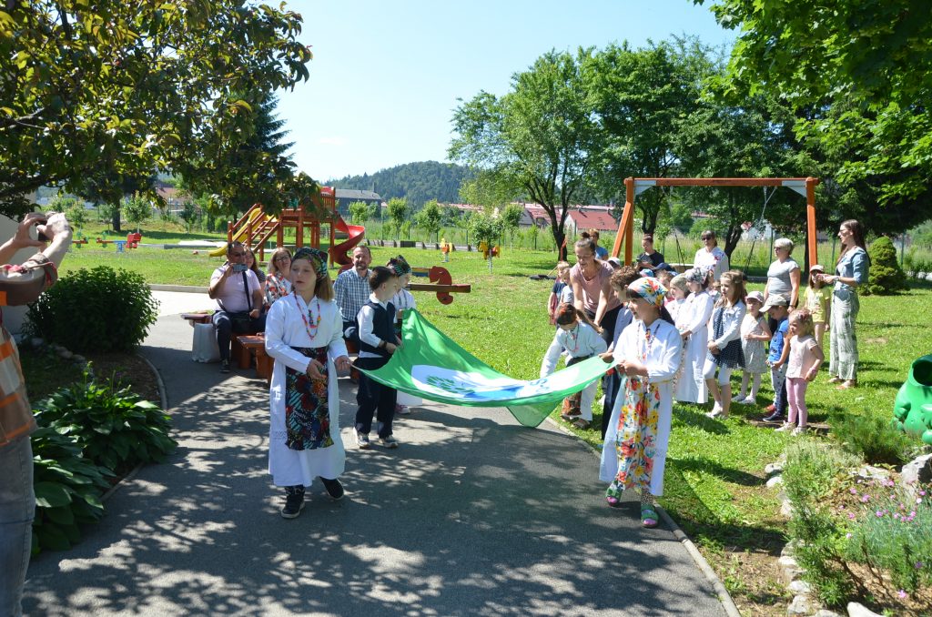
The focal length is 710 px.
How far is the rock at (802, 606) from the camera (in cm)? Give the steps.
Edges: (787, 608), (817, 608)
Real size ≈ 18.1 cm
Size in the image = 817 − 787 = 30 px
Distance = focal length × real size / size in the image = 710 × 18.1 / 30 = 428.4 cm
